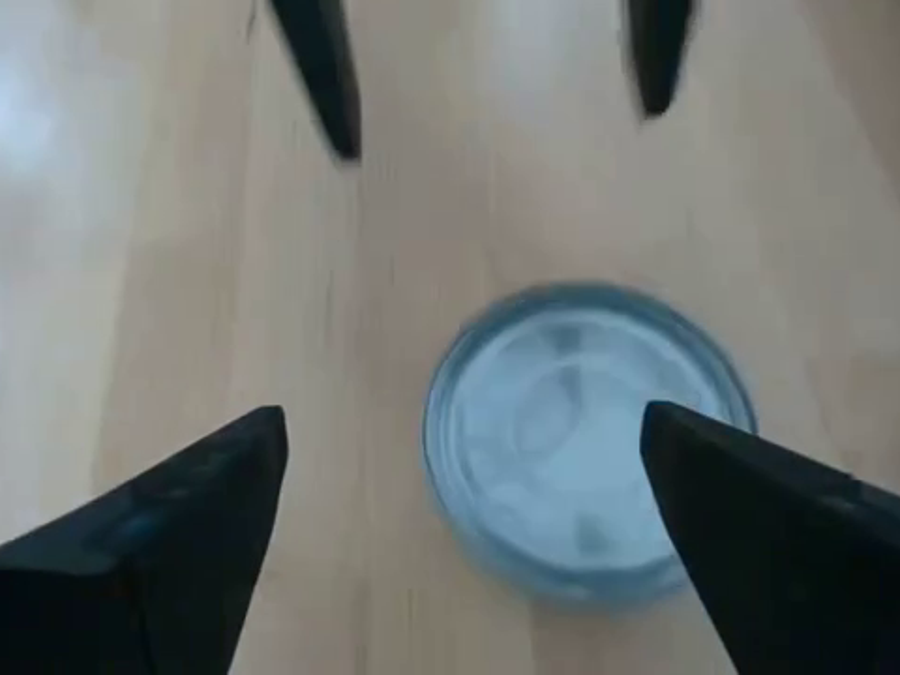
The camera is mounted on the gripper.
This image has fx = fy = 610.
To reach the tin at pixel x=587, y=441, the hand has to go right.
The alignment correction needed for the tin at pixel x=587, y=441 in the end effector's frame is 47 millimeters to the right and 38 millimeters down.
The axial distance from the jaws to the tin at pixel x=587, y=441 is 65 millimeters.
